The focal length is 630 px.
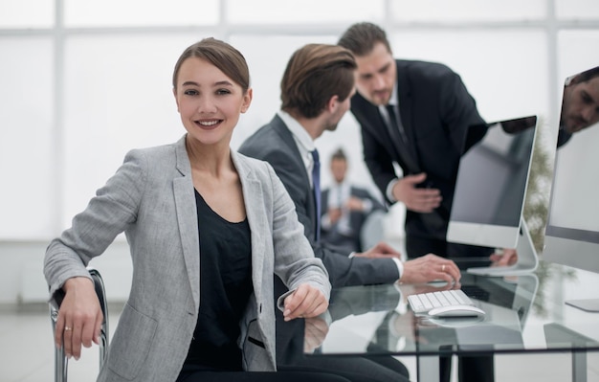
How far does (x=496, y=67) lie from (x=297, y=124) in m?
4.48

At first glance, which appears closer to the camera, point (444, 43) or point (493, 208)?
point (493, 208)

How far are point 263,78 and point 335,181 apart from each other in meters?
1.19

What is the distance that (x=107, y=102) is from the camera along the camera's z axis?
6020 millimetres

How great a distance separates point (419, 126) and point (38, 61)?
4449 millimetres

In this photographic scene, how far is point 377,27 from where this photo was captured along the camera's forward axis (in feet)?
9.45

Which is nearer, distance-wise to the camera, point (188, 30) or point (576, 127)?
point (576, 127)

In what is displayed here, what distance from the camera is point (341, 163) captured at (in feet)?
19.7

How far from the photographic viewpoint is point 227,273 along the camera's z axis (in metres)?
1.41

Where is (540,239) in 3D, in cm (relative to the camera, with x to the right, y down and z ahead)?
(188, 38, 495)

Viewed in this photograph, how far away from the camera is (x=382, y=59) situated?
282cm

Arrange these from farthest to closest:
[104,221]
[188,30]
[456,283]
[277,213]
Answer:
[188,30] > [456,283] > [277,213] > [104,221]

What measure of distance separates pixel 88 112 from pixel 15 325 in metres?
2.05

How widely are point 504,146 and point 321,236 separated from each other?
380 centimetres

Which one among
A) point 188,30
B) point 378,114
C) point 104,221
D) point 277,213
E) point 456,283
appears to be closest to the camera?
point 104,221

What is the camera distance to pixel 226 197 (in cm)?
147

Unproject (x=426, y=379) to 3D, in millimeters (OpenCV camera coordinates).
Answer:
(328, 488, 1643)

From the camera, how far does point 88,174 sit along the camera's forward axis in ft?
19.7

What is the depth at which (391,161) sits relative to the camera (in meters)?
3.10

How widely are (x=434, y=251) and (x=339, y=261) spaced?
1166 mm

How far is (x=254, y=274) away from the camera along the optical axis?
54.8 inches

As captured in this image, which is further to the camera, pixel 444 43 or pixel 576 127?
pixel 444 43

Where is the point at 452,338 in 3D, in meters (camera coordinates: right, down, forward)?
(0.27, 0.26, 1.13)
